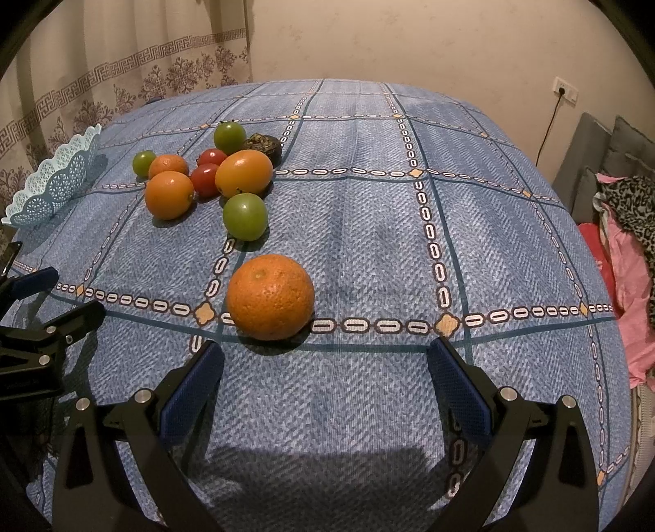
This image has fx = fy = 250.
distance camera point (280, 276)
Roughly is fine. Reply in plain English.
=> Maybe 10 cm.
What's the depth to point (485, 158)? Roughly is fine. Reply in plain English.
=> Approximately 21 cm.
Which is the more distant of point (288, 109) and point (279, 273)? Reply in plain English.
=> Point (288, 109) is further.
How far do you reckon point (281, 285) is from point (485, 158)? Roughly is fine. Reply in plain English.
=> It comes to 26 cm.
